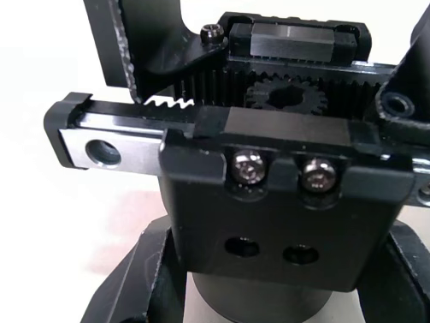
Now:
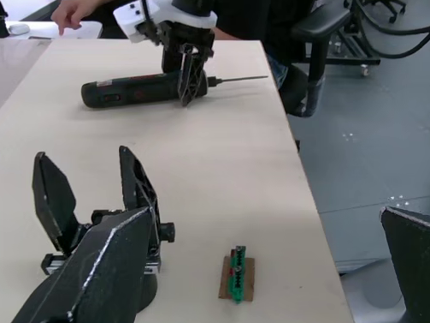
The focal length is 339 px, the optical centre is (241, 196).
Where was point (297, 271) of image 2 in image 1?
out of view
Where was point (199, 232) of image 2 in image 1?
hidden
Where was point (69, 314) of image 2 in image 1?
on the gripper
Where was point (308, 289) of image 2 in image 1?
out of view
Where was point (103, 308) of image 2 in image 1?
on the gripper
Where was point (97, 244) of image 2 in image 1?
on the gripper
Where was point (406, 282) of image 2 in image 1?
on the gripper
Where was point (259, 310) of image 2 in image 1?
out of view
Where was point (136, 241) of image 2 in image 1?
on the gripper
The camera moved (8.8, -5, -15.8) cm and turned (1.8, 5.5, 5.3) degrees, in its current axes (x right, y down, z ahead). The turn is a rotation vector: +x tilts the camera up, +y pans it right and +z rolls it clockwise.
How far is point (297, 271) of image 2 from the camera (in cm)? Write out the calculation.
Same point in image 1: out of view, so can't triangulate
Depth ~ 27.6 cm
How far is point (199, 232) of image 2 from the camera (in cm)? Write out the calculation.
Same point in image 1: hidden, so can't triangulate
Depth ~ 30.2 cm
